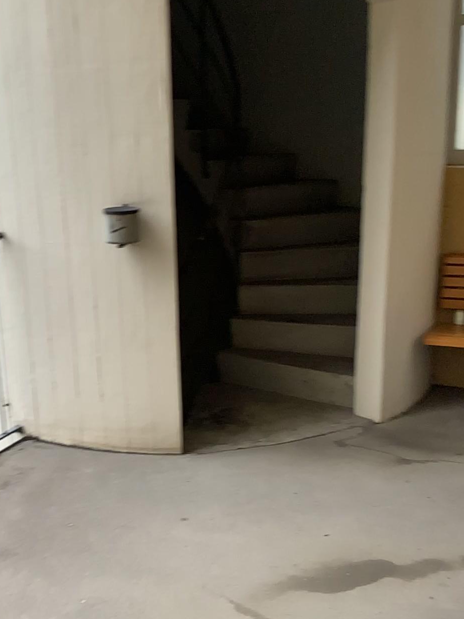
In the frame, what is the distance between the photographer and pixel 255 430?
4.03 meters

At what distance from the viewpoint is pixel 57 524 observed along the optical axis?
2996 millimetres

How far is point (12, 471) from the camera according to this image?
11.4ft

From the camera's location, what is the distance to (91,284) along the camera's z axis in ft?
11.7

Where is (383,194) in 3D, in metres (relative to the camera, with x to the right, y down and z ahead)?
(0.75, -0.57, 4.07)

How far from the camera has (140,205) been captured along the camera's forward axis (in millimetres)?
3452

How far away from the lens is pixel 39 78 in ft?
11.2

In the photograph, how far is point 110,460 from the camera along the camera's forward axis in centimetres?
361

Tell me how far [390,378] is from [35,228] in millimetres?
2002

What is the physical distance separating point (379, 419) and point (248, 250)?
141 cm

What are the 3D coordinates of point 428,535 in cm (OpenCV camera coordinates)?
(72, 83, 292)

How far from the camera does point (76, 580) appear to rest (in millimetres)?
2596

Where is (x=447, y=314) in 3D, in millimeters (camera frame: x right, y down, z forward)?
(1203, 32, 4546)

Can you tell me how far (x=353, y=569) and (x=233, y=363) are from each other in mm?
2197

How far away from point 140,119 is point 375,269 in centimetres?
144

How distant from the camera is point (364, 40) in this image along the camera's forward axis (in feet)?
12.4
